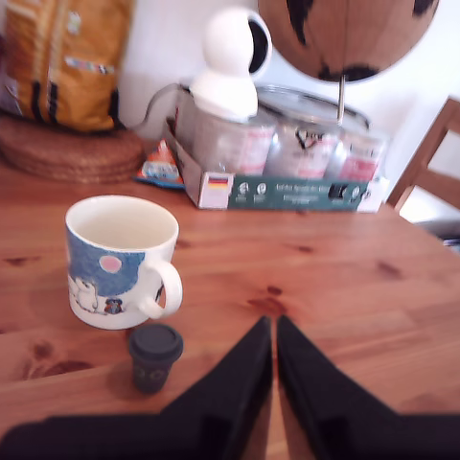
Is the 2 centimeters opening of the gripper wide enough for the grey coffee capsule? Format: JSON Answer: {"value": false}
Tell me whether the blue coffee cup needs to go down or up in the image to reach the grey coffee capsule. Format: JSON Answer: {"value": "down"}
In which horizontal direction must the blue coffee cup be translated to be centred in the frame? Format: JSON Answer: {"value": "right"}
